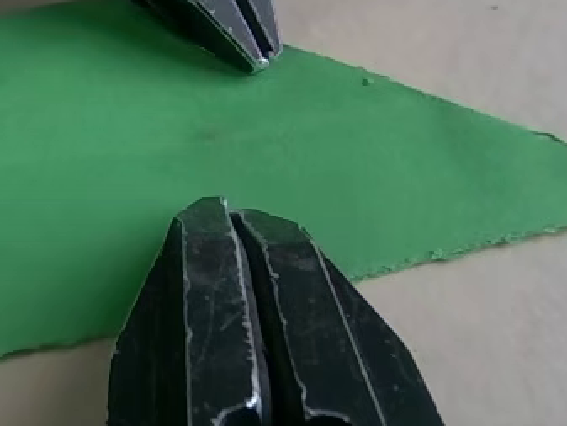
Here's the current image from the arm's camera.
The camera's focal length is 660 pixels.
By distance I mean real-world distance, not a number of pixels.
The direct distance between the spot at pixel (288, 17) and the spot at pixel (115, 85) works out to four centimetres.
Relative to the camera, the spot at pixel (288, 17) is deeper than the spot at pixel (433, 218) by two centimetres.
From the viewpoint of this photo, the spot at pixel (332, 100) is twelve centimetres away.
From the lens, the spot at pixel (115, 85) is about twelve centimetres away.
